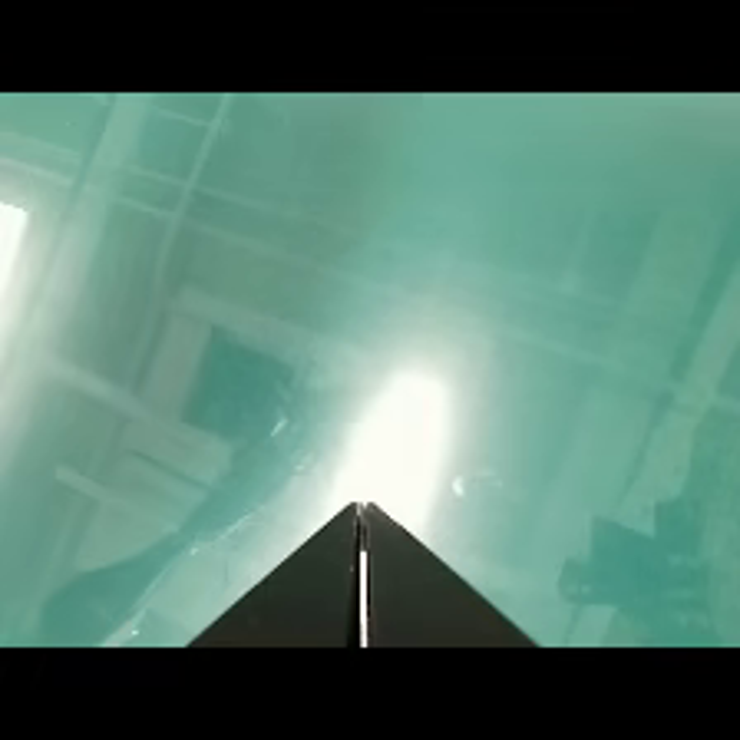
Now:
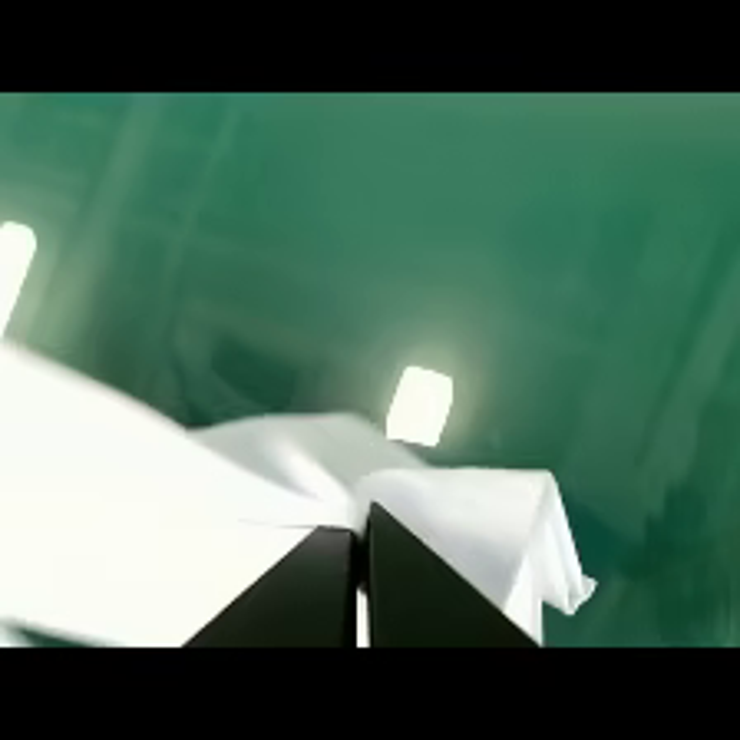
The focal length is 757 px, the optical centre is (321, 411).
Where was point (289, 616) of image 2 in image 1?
on the gripper
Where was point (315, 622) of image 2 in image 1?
on the gripper
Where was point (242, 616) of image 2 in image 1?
on the gripper
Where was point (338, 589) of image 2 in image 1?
on the gripper
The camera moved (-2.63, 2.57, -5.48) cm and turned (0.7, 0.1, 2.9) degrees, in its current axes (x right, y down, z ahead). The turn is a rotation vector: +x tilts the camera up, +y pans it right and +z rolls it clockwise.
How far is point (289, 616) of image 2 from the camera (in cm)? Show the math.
Same point in image 1: it moves with the camera, so can't triangulate
Depth by eye ≈ 11.2 cm
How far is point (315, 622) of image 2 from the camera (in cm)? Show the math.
Same point in image 1: it moves with the camera, so can't triangulate
Depth by eye ≈ 11.0 cm
